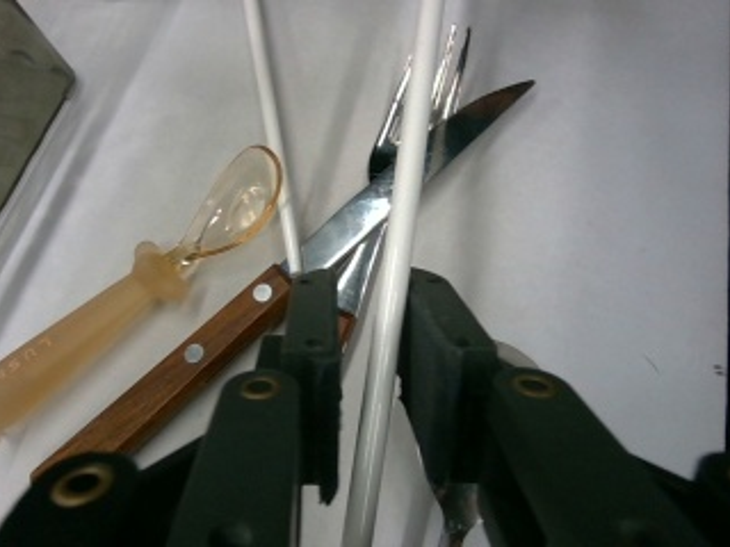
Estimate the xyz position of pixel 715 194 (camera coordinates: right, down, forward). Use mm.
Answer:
(109, -25, 164)

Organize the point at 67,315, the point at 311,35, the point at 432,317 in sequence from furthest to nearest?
1. the point at 311,35
2. the point at 67,315
3. the point at 432,317

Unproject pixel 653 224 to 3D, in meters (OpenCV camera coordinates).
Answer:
(0.090, -0.015, 0.161)

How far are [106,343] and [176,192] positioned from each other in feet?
0.20

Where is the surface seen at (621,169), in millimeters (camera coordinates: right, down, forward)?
(84, -34, 169)

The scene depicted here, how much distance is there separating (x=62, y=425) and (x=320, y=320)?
0.385 ft

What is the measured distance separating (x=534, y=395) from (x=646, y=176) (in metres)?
0.13

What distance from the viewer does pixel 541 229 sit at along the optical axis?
163mm

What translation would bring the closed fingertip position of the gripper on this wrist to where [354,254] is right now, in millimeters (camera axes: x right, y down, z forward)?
(-4, -14, 45)

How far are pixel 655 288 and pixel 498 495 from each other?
0.11 meters

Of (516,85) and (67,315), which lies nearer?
(67,315)

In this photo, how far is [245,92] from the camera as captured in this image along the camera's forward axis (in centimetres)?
19.3

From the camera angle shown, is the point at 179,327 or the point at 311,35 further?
the point at 311,35

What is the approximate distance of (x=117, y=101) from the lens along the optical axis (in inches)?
7.73

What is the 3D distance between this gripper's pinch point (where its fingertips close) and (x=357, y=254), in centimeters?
4.7

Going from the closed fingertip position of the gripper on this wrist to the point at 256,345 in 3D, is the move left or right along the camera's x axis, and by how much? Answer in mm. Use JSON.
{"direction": "left", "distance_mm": 34}

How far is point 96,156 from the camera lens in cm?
18.7

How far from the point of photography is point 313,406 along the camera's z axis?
0.251ft

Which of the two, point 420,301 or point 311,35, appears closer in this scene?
point 420,301

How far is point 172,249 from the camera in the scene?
170 millimetres

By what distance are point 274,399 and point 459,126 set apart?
133 mm

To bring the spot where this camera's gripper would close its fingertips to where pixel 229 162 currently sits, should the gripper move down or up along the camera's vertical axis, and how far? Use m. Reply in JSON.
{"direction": "up", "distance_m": 0.049}

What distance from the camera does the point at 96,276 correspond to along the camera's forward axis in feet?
0.55

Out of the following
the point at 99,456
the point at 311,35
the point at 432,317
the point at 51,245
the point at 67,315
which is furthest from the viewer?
the point at 311,35

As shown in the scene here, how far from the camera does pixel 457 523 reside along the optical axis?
100 mm

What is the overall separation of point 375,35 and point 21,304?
0.17m

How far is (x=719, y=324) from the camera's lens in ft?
0.49
